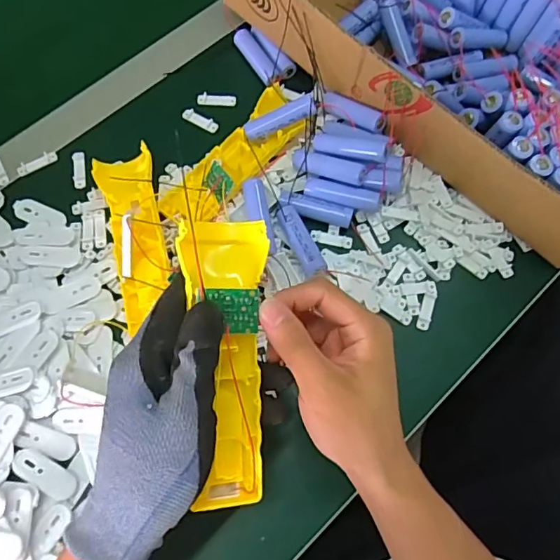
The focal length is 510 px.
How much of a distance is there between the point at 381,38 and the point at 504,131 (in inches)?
6.69

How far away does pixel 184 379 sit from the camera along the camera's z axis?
25.6cm

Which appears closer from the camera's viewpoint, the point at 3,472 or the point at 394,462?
the point at 394,462

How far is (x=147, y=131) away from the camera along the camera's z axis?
1.574 feet

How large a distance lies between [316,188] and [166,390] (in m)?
0.245

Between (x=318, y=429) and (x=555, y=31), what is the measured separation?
404 millimetres

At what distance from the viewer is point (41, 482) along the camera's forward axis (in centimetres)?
36.6

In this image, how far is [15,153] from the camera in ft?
1.547

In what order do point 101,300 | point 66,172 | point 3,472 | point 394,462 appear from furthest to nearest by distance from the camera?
point 66,172
point 101,300
point 3,472
point 394,462

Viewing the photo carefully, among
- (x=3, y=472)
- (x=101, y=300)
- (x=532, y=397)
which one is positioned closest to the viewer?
(x=3, y=472)

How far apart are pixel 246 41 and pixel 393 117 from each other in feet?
0.576

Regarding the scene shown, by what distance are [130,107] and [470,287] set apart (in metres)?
0.355

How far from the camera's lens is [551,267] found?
43.1 centimetres

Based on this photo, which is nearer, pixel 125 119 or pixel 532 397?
pixel 125 119

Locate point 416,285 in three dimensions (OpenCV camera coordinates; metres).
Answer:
(0.116, 0.004, 0.432)

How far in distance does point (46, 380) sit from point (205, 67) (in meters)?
0.324

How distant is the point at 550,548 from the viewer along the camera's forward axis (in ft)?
1.599

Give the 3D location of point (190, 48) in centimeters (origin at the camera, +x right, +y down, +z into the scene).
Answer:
(-8.9, -22.9, 50.5)

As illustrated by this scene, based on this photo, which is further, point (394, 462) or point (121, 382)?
point (394, 462)

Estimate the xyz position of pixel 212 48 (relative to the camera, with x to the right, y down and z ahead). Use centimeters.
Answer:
(-6.6, -22.9, 50.3)

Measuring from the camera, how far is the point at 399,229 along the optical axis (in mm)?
449

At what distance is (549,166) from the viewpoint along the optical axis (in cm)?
38.0

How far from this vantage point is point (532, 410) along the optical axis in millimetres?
535
